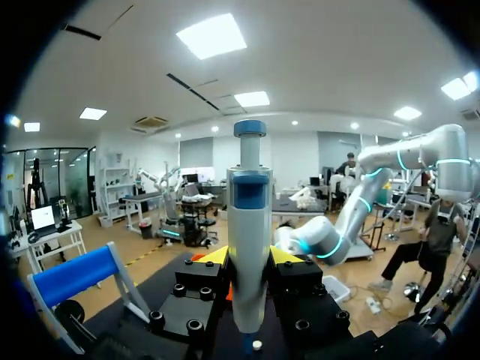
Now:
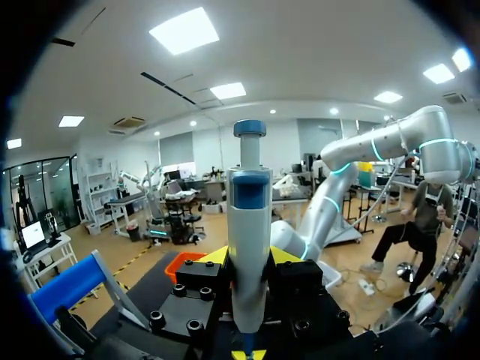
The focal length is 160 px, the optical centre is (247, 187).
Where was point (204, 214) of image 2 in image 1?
[219, 219]
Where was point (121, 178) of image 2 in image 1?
[139, 175]
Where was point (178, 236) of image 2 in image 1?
[191, 238]
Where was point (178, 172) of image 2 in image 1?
[196, 175]
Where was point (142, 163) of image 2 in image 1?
[161, 164]
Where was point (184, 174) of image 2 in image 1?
[202, 178]
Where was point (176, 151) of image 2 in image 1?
[196, 154]
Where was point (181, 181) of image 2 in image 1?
[199, 184]
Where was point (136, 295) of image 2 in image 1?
[145, 291]
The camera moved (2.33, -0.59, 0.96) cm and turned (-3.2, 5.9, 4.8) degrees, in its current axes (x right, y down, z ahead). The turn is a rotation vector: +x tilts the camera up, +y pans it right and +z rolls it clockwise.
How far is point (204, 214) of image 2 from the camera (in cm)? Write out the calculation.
Match in image 1: (219, 219)
Lens distortion: small
Without the rotation = (219, 219) rotated by (3.2, -5.9, -4.8) degrees = (205, 213)
Parallax in x = 205 - 204 = 1 px, too small to triangulate
Estimated depth: about 381.2 cm
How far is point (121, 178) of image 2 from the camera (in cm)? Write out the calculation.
Match in image 1: (139, 175)
Lens distortion: too large to triangulate
Estimated depth: about 210.2 cm
